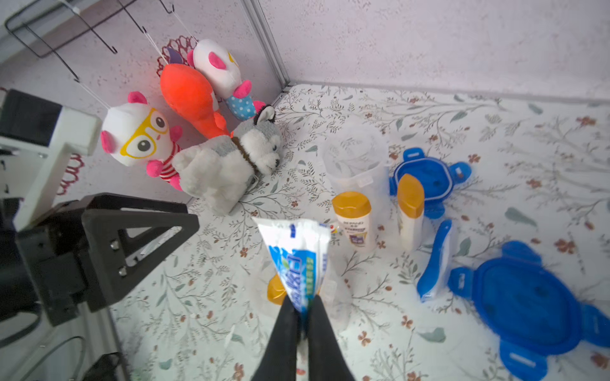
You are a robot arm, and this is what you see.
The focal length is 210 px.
The point at (289, 43) is how far from the camera? (in centimetres) A rough figure will do.
=> 62 centimetres
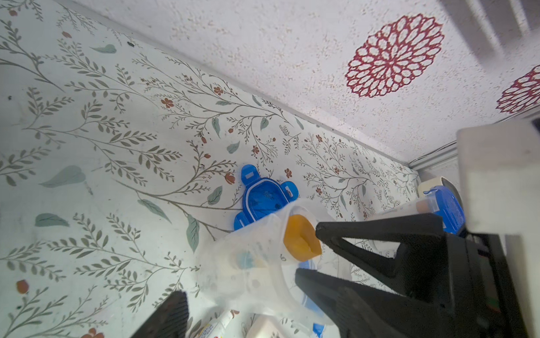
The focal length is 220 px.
The point at (140, 167) is how far from the camera? (in centimetres) A rough figure will do.
=> 25 centimetres
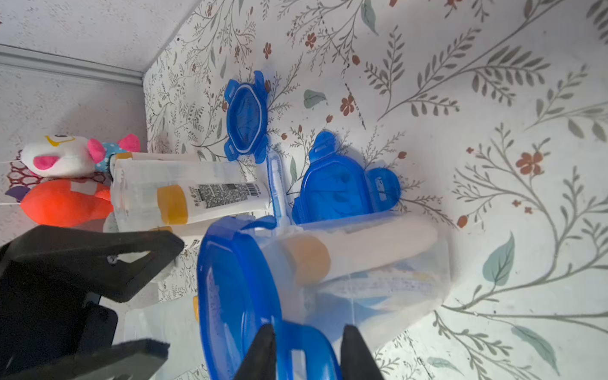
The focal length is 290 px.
The point at (433, 63) is how far from the camera? (in centimetres) A rough figure will do.
=> 20 centimetres
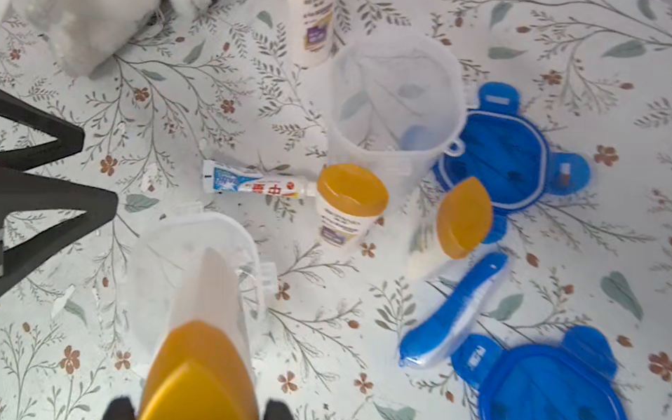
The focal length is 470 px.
The point at (414, 108) is how far from the camera? (in centimetres) A rough figure will do.
=> 30 centimetres
